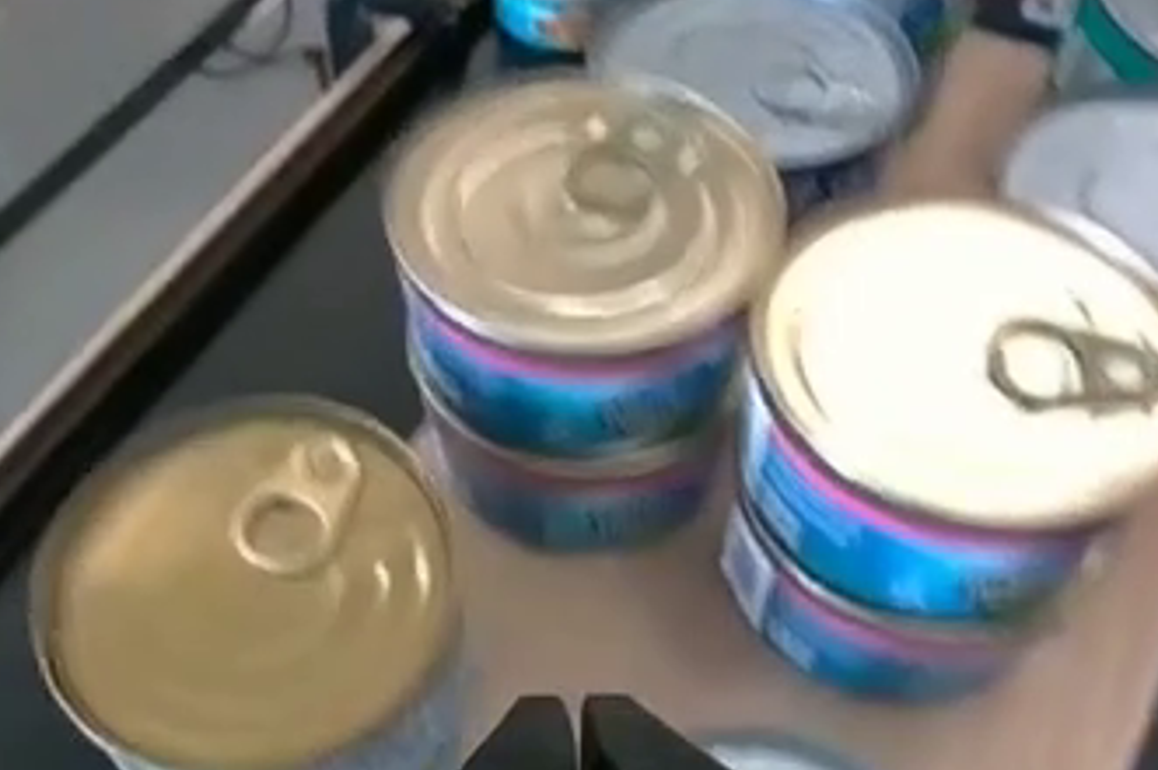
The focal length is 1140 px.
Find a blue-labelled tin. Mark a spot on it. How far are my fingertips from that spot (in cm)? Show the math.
Where the fingertips would meet: pixel (576, 741), depth ≈ 11.0 cm
Blue-labelled tin: pixel (876, 656), depth ≈ 25.5 cm
Forward = object depth - fingertip depth = 25.5 - 11.0 = 14.5 cm
Right of the fingertips ≈ 8.1 cm
Down from the fingertips ≈ 0.6 cm
Distance = √(forward² + right² + down²) = √(14.5² + 8.1² + 0.6²) = 16.6 cm
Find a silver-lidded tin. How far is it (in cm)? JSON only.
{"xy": [799, 61], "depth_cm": 30.5}
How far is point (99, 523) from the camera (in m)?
0.237
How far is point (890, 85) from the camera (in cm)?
29.7
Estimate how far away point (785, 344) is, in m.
0.228
